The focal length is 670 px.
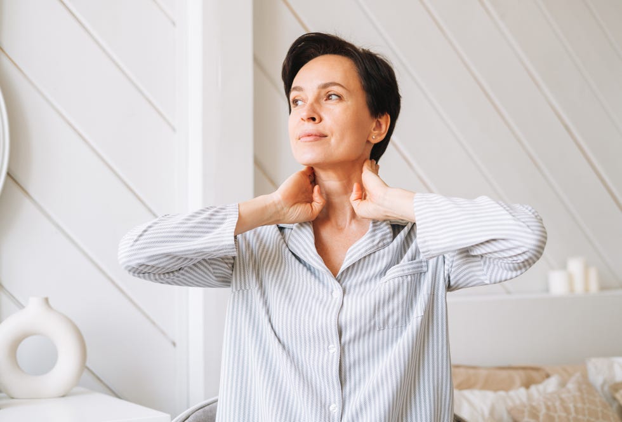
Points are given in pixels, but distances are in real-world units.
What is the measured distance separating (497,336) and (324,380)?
4.47 feet

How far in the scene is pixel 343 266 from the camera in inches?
55.0

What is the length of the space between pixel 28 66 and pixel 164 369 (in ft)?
3.36

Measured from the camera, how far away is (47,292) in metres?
1.99

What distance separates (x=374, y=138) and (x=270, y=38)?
970 millimetres

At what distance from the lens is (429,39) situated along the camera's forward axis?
260cm

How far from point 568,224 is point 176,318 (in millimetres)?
1662

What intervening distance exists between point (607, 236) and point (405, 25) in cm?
126

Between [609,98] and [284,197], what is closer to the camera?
[284,197]

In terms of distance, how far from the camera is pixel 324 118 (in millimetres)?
1413

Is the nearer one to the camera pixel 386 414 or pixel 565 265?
pixel 386 414

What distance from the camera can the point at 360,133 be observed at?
4.77ft

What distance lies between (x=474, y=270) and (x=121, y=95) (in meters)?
1.29

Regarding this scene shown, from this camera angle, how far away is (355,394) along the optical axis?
1.33 meters

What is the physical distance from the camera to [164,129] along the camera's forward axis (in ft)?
7.14

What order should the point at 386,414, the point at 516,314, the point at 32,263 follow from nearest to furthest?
1. the point at 386,414
2. the point at 32,263
3. the point at 516,314

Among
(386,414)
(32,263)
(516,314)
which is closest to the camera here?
(386,414)

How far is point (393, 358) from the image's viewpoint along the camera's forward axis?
52.4 inches

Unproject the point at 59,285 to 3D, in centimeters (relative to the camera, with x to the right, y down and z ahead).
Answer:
(-76, 22, 201)

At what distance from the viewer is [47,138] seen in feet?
6.59

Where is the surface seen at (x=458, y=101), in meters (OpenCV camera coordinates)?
(0.58, -0.43, 2.63)

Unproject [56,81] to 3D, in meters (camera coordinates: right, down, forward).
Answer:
(-0.77, -0.39, 2.03)

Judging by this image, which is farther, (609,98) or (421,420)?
(609,98)
